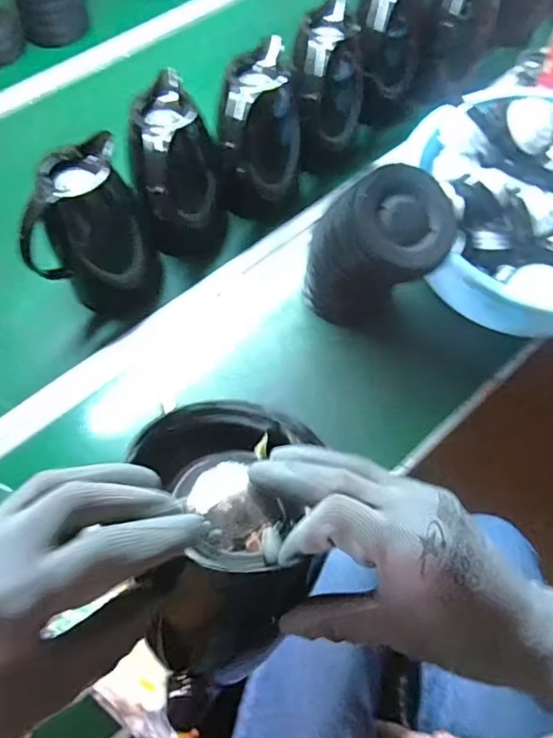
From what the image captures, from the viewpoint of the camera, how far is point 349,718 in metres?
0.445

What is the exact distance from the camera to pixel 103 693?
0.472m

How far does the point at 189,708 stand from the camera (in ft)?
1.191

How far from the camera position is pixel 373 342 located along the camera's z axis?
2.293 feet

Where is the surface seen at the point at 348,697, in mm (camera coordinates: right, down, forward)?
(61, 279, 444)

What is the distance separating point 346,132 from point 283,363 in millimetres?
396

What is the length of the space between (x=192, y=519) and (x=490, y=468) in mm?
1188

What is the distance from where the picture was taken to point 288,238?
747 millimetres

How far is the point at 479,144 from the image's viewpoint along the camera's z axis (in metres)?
0.678

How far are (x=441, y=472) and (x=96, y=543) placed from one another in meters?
1.213

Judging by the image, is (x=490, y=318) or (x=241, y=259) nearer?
(x=490, y=318)

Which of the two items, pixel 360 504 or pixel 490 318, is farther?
pixel 490 318

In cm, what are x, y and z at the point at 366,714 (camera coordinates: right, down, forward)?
(7.9, 30.3, 45.9)

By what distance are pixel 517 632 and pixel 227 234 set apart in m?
0.669

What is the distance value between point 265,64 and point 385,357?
41.1 centimetres

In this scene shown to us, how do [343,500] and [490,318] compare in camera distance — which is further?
[490,318]

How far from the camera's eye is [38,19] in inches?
38.87

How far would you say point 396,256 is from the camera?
53.0 cm

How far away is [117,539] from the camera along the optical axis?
0.736ft

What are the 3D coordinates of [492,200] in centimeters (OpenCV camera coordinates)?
(27.4, -21.4, 66.3)

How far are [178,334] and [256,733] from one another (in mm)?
470

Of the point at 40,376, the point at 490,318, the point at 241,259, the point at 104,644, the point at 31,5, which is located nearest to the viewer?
the point at 104,644

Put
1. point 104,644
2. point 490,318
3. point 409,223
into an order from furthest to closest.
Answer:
point 490,318, point 409,223, point 104,644
